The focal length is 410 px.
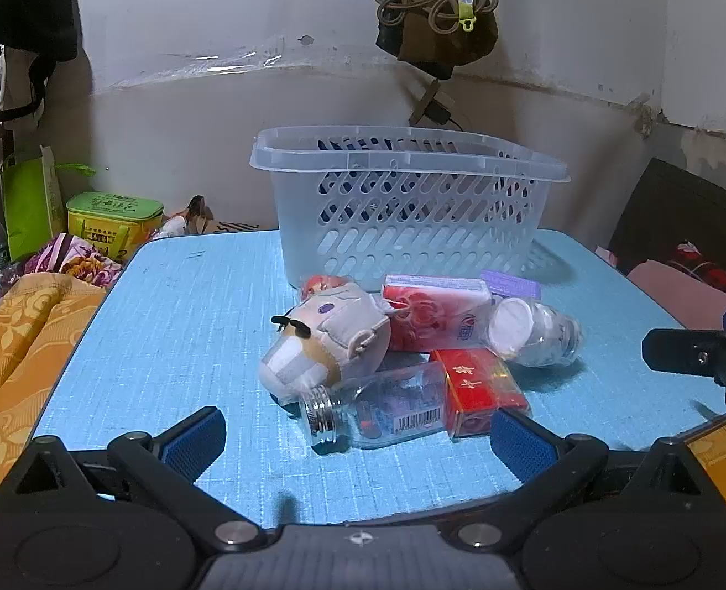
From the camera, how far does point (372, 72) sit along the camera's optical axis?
0.993 metres

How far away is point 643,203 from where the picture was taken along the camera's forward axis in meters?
1.130

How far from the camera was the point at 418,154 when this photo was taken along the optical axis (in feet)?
0.974

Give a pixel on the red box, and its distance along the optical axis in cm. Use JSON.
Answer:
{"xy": [479, 386], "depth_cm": 23.8}

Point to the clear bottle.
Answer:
(385, 405)

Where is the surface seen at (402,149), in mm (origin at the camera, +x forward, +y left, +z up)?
(471, -48, 176)

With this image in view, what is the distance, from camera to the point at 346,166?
0.945 ft

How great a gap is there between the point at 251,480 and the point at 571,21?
4.545 feet

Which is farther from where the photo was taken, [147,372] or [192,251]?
[192,251]

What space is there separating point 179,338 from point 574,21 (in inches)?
52.91

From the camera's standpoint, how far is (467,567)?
0.049 metres

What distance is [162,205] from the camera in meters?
1.044

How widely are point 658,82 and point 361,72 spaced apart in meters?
1.054

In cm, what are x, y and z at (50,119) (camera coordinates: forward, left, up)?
(88.4, 93.2, 54.6)

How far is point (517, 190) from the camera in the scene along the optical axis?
347mm

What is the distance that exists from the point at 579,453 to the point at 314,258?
0.287 m

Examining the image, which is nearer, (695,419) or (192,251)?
(695,419)

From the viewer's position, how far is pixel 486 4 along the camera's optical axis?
2.185 ft
